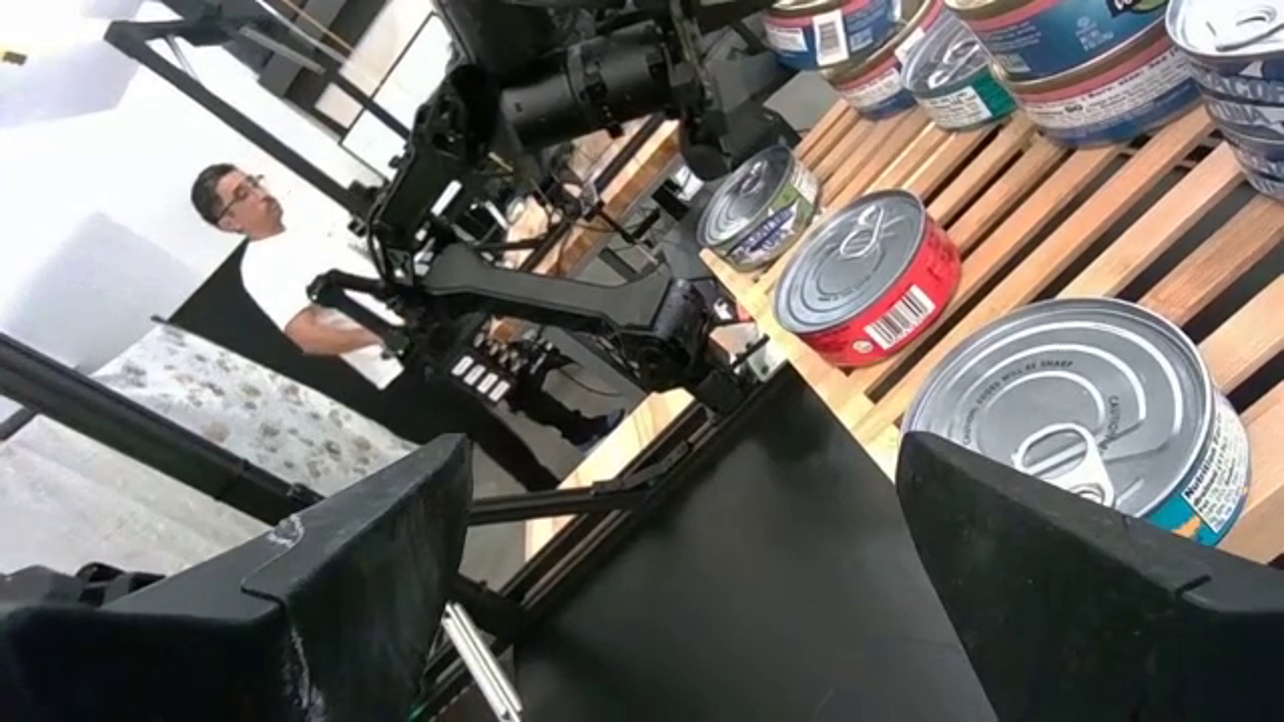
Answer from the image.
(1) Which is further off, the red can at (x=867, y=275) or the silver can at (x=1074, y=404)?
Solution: My answer is the red can.
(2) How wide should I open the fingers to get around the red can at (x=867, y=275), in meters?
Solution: It measures about 0.077 m.
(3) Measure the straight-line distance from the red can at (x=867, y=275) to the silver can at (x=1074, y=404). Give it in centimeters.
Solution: Roughly 12.2 cm in a straight line.
